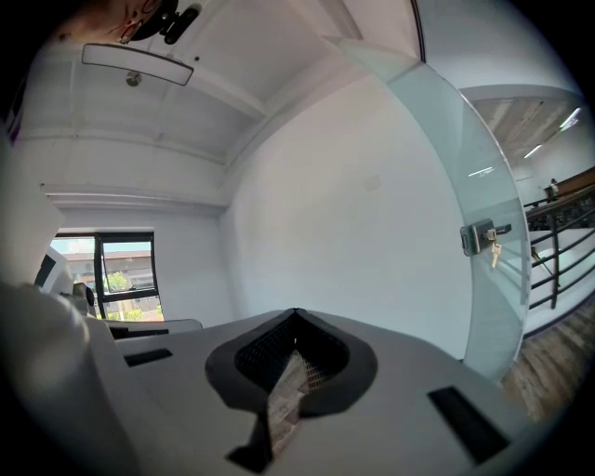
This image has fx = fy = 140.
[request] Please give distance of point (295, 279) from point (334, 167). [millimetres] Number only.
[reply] 1009
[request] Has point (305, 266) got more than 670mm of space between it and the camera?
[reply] Yes
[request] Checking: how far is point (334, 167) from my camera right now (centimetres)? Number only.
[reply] 100.3
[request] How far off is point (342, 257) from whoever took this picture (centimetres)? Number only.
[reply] 99.7
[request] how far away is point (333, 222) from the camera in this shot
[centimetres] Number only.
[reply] 103.3
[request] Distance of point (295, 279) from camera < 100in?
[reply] Yes
